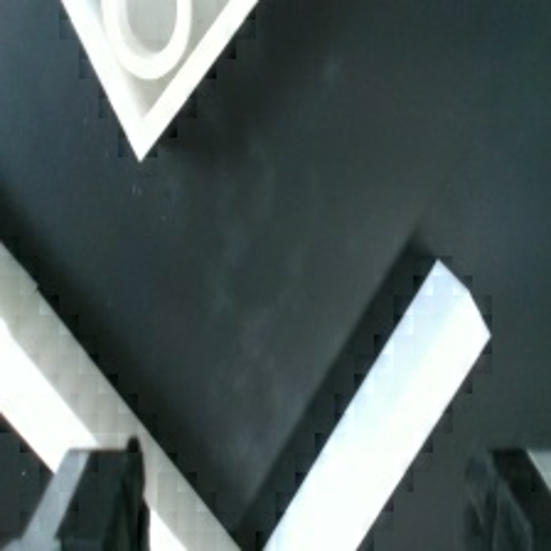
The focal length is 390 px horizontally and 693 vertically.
What's the distance from my viewpoint to the surface at (394,443) in millimetres? Answer: Roughly 205 millimetres
How far is the round socket located at (148,30) from me, looking through this camera in millimetres? Answer: Roughly 173 millimetres
Can you tell if the surface at (316,525) is more than 510 millimetres away from the camera? Answer yes or no. Answer: No
Report the depth value at the surface at (313,111). In millimetres, please. Answer: Roughly 193 millimetres
